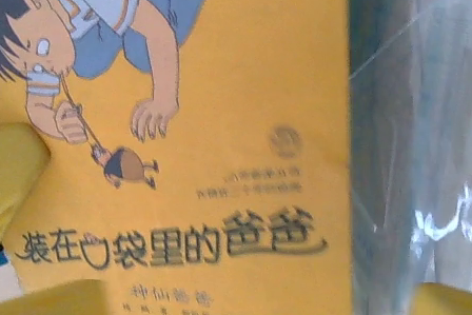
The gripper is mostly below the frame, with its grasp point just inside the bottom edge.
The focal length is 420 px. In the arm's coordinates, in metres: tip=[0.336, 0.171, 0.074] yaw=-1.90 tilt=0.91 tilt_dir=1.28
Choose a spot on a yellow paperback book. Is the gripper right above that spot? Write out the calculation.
Yellow paperback book: at (166, 37)
Spot straight below the gripper: (415, 205)
Offset right in the image ≈ -0.053 m
Offset up in the image ≈ 0.048 m
Image right, in the arm's axes = (cos(yaw), sin(yaw)) = (cos(-1.90), sin(-1.90)) = (-0.323, -0.946)
Image up, in the arm's axes = (-sin(yaw), cos(yaw)) = (0.946, -0.323)
Move = offset right · image right + offset up · image up = -0.053 · (-0.323, -0.946) + 0.048 · (0.946, -0.323) = (0.063, 0.035) m
New position = tip + move = (0.336, 0.171) + (0.063, 0.035) = (0.399, 0.206) m
Distance to move = √(0.063² + 0.035²) = 0.072 m
Lined up (within 0.02 m)? 0.072 ≥ 0.02, so no
